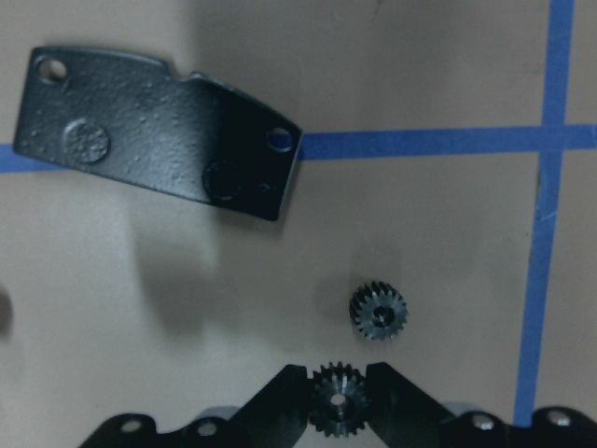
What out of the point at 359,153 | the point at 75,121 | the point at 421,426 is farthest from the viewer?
the point at 359,153

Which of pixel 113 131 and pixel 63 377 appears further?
pixel 63 377

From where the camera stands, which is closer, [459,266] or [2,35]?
[2,35]

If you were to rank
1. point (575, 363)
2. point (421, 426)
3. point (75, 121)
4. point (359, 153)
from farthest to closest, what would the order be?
point (575, 363), point (359, 153), point (75, 121), point (421, 426)

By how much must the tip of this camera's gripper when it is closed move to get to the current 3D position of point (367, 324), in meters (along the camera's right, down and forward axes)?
(0.014, -0.019, 0.010)

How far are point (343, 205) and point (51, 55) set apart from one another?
110mm

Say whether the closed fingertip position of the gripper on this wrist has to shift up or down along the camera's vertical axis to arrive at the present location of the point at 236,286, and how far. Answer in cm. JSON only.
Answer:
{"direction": "up", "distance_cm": 3.4}

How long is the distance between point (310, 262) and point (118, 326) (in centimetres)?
7.8

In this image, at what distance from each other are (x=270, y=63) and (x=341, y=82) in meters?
0.03

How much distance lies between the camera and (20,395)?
0.553ft

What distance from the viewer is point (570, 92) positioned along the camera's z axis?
6.68 inches

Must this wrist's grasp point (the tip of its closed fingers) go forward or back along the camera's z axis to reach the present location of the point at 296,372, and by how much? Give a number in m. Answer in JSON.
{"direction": "back", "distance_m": 0.029}

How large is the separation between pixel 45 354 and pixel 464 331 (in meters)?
0.17

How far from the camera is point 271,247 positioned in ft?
0.55

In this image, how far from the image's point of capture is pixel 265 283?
0.561 feet

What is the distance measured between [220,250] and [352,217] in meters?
0.05

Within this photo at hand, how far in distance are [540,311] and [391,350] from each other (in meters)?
0.07

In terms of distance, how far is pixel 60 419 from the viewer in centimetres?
17.3

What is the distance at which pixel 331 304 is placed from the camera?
6.96 inches

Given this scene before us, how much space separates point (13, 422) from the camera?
171mm

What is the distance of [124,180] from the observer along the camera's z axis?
14.6 cm

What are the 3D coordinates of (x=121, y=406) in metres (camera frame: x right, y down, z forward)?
(-0.073, 0.073, 0.175)

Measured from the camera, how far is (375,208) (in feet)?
0.56

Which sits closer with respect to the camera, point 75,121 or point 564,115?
point 75,121

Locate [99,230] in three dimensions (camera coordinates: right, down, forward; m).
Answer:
(-0.074, 0.002, 0.158)

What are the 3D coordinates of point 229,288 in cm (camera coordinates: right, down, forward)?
(-2.8, 2.5, 16.9)

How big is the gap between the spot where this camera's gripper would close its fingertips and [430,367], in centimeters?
5.4
